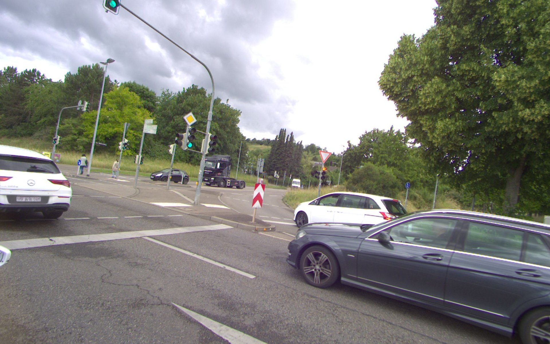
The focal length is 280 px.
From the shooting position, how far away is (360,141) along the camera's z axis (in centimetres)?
4736

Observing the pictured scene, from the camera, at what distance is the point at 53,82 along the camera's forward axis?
57844 millimetres

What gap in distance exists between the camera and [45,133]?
5290 centimetres

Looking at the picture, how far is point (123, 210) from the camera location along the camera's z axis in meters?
8.76

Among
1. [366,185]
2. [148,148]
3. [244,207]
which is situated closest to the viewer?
[244,207]

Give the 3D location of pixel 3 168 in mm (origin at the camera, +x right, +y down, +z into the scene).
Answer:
(-4619, -186, 4792)

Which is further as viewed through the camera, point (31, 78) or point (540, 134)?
point (31, 78)

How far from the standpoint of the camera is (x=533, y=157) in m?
8.94

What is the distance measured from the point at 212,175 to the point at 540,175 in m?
28.5

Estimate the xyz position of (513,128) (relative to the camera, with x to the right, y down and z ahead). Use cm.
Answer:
(679, -142, 808)

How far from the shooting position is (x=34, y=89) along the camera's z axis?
164ft

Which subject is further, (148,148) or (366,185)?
(148,148)

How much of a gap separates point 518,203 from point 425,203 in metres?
19.4

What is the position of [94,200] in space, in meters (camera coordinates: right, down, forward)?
(-6.35, 0.71, 9.86)

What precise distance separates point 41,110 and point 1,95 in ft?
50.9

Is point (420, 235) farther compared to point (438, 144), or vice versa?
point (438, 144)

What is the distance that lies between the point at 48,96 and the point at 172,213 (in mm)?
54603

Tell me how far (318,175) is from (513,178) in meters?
69.7

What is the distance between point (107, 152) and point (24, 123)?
71.0 ft

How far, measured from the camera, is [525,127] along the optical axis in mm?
7652

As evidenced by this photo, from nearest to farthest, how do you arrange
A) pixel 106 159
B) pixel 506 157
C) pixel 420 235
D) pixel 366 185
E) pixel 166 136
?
pixel 420 235
pixel 506 157
pixel 366 185
pixel 106 159
pixel 166 136

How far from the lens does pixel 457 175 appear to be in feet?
38.2

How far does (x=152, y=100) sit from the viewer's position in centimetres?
6391
